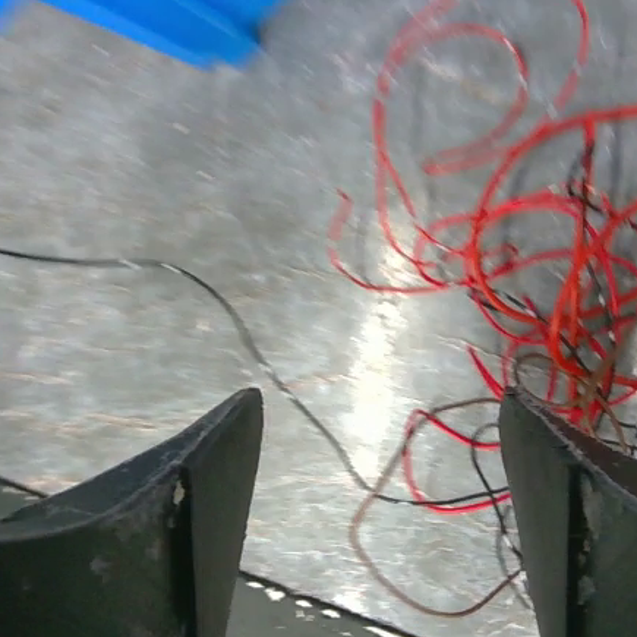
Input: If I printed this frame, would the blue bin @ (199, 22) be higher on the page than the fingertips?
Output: Yes.
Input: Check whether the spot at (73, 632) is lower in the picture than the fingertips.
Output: Yes.
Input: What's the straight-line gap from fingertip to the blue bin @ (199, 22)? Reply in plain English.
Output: The blue bin is located 16.7cm from the end effector's fingertips.
